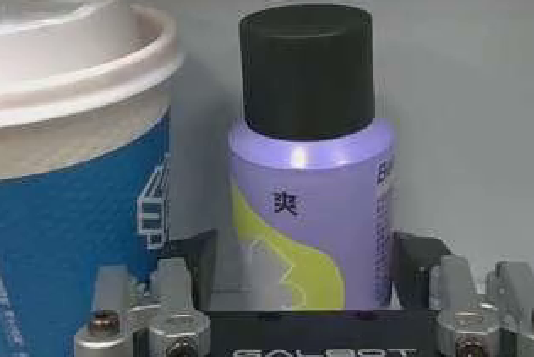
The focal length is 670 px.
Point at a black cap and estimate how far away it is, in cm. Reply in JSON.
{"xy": [308, 53], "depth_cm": 16.1}
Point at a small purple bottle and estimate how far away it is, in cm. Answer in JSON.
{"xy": [311, 151], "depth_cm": 16.4}
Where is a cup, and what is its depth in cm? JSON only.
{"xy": [4, 112], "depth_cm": 14.3}
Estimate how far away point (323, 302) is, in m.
0.176
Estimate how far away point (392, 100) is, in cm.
23.3
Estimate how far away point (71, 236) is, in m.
0.162
